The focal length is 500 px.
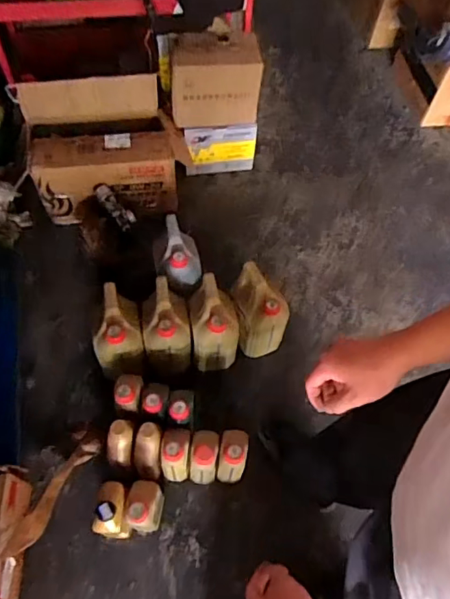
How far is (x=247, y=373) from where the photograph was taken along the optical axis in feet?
5.061

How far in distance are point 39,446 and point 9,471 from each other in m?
0.206

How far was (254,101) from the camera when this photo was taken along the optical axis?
1.677 metres

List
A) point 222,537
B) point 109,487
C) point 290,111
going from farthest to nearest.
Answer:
point 290,111
point 222,537
point 109,487

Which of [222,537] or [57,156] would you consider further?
[57,156]

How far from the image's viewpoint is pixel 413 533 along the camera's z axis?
0.473m

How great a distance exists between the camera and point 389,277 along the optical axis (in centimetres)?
168.7

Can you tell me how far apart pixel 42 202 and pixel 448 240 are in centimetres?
141.6

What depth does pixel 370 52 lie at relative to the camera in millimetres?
2305

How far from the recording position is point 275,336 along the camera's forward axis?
1.475m

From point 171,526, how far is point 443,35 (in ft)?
5.893

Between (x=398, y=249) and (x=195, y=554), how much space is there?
3.894 feet

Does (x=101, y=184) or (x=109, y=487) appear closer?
(x=109, y=487)

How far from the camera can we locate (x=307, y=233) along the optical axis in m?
1.789

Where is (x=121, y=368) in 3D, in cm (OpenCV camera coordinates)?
(-27.2, 18.4, 133.4)

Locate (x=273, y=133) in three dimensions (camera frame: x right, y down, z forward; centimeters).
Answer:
(20.0, -67.7, 203.3)

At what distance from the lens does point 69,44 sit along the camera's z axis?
1.804 meters

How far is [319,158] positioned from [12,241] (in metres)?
1.177

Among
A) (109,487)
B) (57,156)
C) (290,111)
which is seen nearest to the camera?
(109,487)

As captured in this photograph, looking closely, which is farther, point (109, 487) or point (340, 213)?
point (340, 213)

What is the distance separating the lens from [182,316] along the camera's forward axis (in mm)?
1349

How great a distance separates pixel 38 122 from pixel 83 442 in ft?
3.360

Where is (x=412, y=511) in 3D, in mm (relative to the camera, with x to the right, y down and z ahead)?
(182, 206, 474)
